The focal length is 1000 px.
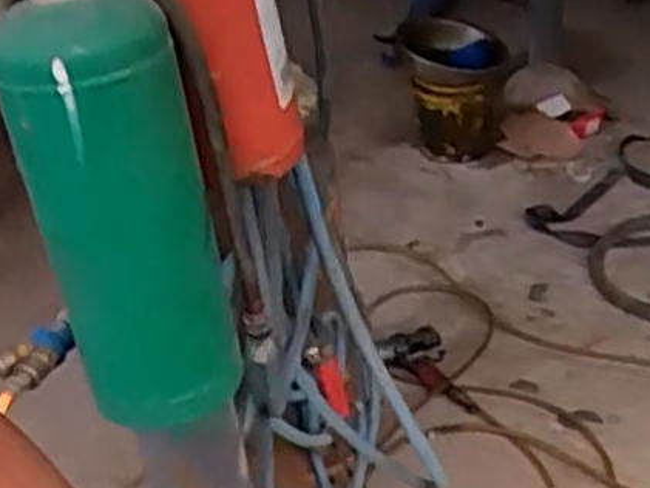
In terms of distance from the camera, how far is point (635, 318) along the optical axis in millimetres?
2396

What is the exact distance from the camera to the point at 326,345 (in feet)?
4.984

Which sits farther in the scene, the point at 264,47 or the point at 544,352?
the point at 544,352

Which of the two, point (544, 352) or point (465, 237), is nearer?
point (544, 352)

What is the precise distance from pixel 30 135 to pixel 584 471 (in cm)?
163.5

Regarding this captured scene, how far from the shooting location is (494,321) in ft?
8.266

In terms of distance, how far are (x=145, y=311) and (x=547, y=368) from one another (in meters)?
1.742

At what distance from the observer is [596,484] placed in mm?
2029

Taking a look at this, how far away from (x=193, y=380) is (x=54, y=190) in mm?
180

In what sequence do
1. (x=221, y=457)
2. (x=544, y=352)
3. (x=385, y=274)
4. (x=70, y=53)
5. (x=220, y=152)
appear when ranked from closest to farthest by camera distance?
(x=70, y=53) → (x=220, y=152) → (x=221, y=457) → (x=544, y=352) → (x=385, y=274)

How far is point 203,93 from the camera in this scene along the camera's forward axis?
2.487 ft

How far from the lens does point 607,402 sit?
222.6 centimetres

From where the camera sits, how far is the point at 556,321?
7.985ft

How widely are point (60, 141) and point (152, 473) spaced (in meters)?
0.524

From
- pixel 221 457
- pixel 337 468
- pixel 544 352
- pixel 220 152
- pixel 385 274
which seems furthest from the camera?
pixel 385 274

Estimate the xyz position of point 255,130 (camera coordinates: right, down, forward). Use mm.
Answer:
(-57, -93, 831)

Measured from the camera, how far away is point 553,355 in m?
2.367

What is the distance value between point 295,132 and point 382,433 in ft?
2.880

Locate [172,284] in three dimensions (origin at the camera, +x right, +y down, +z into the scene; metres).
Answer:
(-0.112, 0.030, 0.736)

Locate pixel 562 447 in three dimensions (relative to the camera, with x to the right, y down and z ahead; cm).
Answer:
(50.8, 43.4, 212.3)

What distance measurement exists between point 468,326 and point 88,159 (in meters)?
1.924

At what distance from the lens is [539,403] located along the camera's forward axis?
7.253 feet
